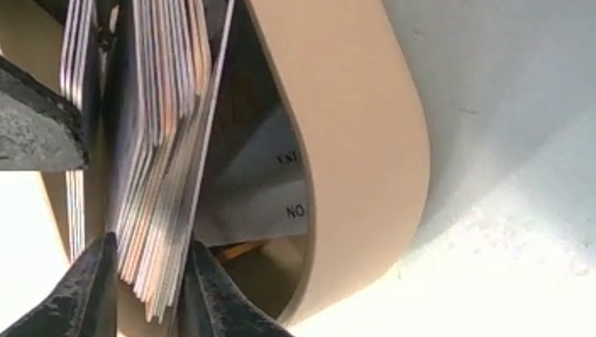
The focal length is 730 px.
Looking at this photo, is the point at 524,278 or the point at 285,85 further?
the point at 524,278

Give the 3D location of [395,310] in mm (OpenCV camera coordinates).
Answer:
(22, 34, 180)

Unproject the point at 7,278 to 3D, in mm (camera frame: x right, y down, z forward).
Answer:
(-141, 54, 335)

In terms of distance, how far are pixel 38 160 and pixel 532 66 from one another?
0.093m

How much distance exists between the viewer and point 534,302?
156 millimetres

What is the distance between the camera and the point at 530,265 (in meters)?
0.155

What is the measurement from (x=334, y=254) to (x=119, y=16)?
62 mm

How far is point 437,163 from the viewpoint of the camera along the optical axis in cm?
16.4

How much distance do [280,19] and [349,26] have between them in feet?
0.060

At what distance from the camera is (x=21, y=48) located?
20.1 cm

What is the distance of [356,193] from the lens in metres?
0.138

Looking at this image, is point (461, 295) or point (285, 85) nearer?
point (285, 85)

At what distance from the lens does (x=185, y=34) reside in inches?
4.85

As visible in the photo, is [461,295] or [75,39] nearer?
[75,39]

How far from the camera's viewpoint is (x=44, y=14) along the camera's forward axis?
20.8 cm

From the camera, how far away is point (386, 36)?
0.153 m

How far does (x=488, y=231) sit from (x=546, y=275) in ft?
0.045

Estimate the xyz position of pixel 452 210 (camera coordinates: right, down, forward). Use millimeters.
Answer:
(31, 9, 163)

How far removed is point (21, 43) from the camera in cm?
20.2

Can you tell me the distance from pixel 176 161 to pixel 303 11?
0.039 meters
